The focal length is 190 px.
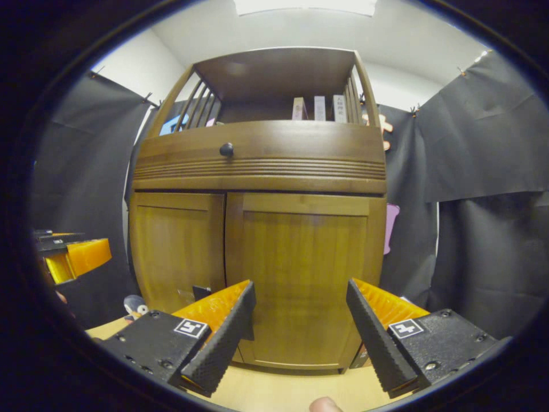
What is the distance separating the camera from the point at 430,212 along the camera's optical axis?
75.1cm

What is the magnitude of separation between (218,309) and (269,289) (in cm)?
21.1

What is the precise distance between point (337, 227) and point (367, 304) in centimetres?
19.1

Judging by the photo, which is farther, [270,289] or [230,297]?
[270,289]

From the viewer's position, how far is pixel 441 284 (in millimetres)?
557

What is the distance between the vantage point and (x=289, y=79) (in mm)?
565

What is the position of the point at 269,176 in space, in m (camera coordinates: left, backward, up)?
(0.009, -0.305, 0.056)

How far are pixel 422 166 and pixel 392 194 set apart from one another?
30.6cm

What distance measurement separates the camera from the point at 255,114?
731mm

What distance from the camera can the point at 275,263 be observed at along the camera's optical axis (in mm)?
285

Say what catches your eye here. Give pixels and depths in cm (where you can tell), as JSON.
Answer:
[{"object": "small penguin toy", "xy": [133, 305]}, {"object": "round dark knob", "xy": [226, 150], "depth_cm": 30.7}]

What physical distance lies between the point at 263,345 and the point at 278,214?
324 mm

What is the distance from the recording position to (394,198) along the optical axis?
0.831 m

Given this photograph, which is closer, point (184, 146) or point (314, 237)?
point (314, 237)

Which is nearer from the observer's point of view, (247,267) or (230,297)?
(230,297)

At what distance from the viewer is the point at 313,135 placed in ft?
0.996

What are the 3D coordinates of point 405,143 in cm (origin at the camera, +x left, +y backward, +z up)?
(-77.1, -84.8, 44.1)

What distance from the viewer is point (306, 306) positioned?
0.272 meters
